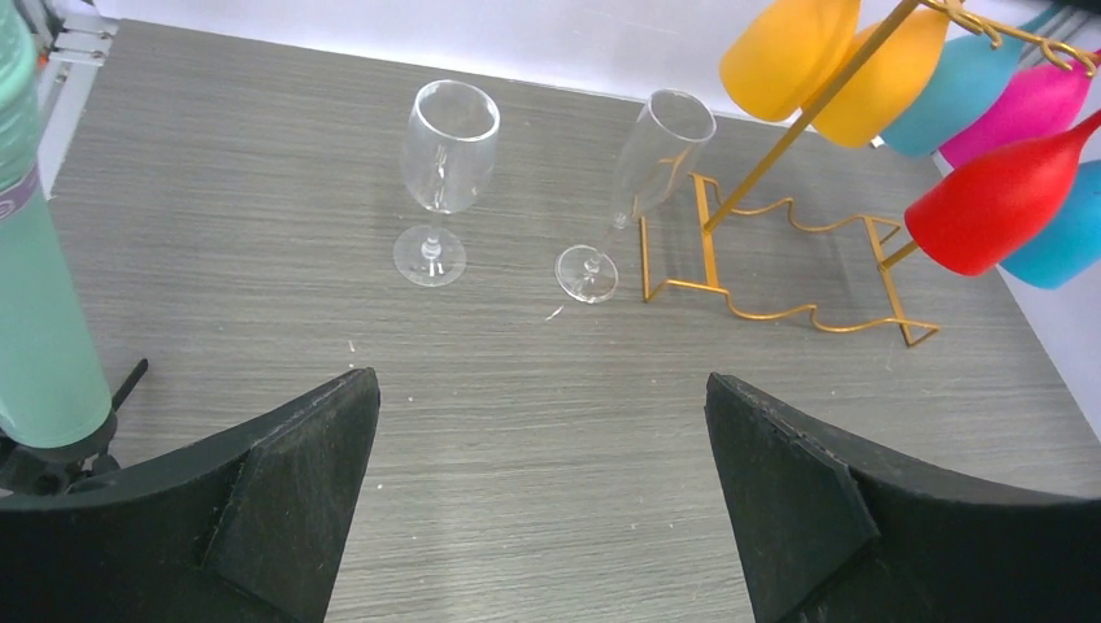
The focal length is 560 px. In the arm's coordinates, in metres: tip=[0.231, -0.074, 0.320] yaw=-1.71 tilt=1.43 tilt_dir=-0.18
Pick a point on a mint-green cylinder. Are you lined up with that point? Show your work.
Mint-green cylinder: at (55, 395)
Where the gripper would land, going straight down: (427, 558)
Error right in the picture ≈ -0.144 m
Error up in the picture ≈ 0.010 m
Picture right, in the arm's axes = (cos(yaw), sin(yaw)) = (cos(-1.71), sin(-1.71)) = (-0.139, -0.990)
Picture up, in the arm's axes = (-sin(yaw), cos(yaw)) = (0.990, -0.139)
Move = error right × picture right + error up × picture up = -0.144 × (-0.139, -0.990) + 0.010 × (0.990, -0.139) = (0.030, 0.141) m
Target = tip + move = (0.231, -0.074) + (0.030, 0.141) = (0.261, 0.067) m
Length of the move = √(0.030² + 0.141²) = 0.144 m
Lined up (within 0.02 m)? 0.144 ≥ 0.02, so no
